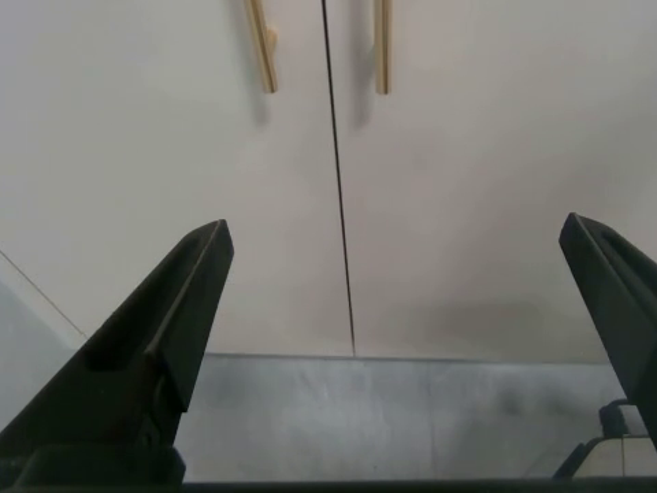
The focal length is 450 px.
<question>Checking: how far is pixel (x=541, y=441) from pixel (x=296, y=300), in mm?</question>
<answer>Estimated: 485 millimetres.</answer>
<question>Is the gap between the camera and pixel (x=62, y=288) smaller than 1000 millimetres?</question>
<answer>yes</answer>
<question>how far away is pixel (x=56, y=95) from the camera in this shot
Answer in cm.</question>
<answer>Close to 36.0 centimetres.</answer>
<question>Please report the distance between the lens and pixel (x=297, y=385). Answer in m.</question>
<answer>Its depth is about 0.808 metres.</answer>
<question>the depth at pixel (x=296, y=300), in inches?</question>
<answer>About 22.3 inches.</answer>
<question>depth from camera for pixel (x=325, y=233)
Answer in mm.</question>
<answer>Looks like 464 millimetres.</answer>
